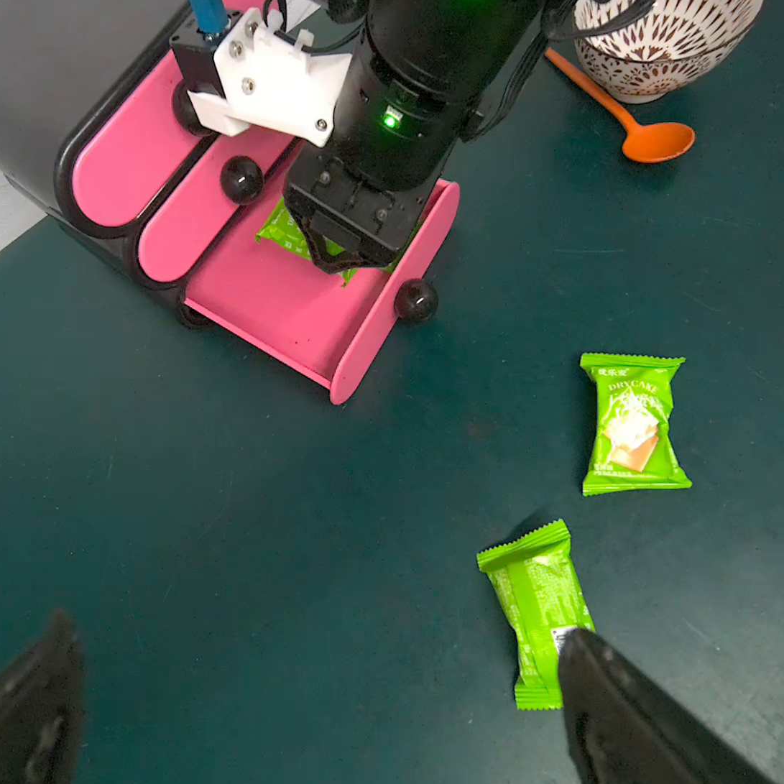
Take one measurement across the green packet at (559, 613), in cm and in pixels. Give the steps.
Actual span ~ 4.0 cm
Edges: (512, 627), (586, 606)
Apparent span = sqrt((586 - 512)**2 + (627 - 606)**2) = 77 px
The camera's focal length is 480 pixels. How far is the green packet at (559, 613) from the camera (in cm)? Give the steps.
Depth = focal length * actual span / apparent span = 480 * 4.0 / 77 = 24.9 cm
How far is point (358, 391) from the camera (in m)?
0.355
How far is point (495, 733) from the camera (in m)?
0.263
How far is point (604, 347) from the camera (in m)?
0.315
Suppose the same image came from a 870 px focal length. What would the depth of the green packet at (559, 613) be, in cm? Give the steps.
Depth = focal length * actual span / apparent span = 870 * 4.0 / 77 = 45.2 cm
